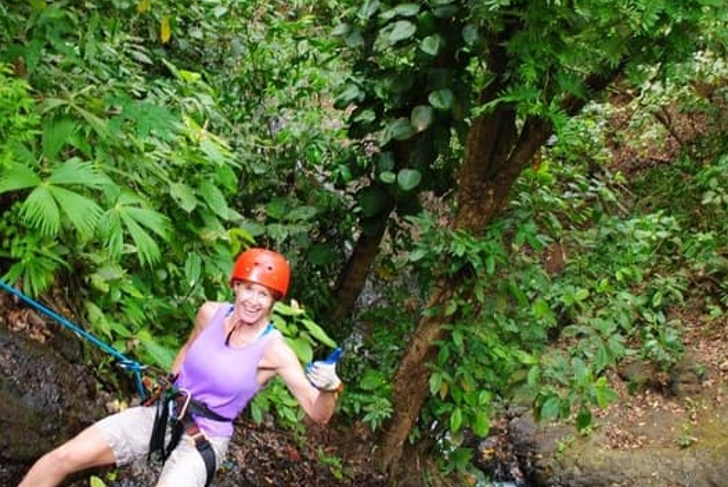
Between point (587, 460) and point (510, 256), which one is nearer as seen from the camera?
point (510, 256)

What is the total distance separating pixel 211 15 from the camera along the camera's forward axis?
7.25 m

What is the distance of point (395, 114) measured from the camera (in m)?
5.95

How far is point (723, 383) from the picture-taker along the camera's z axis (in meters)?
9.76

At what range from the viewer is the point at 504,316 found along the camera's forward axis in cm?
586

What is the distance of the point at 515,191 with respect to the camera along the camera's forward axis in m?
5.90

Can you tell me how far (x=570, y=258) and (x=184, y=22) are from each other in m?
3.91

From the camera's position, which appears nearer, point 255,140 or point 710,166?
point 255,140

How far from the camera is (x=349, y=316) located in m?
6.77

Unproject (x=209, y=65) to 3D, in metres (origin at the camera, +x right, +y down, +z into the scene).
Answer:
(-1.45, -1.67, 7.57)

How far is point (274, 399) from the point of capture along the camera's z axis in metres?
5.60

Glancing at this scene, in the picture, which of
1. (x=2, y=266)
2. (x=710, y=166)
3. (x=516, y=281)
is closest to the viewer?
(x=2, y=266)

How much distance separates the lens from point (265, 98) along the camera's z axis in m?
7.30

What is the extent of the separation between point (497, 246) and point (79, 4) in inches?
133

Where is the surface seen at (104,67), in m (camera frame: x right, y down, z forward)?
(-1.80, -1.22, 5.48)

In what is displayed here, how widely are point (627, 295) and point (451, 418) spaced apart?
1.44 m

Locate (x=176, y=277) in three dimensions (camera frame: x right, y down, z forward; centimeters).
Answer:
(-127, 23, 545)

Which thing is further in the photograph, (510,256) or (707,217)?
(707,217)

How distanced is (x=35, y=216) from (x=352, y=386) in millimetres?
3042

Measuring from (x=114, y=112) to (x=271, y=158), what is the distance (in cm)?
195

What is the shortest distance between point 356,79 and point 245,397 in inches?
129

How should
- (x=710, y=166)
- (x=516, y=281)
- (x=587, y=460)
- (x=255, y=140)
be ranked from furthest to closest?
(x=710, y=166) → (x=587, y=460) → (x=255, y=140) → (x=516, y=281)

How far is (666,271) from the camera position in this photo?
11.4 meters
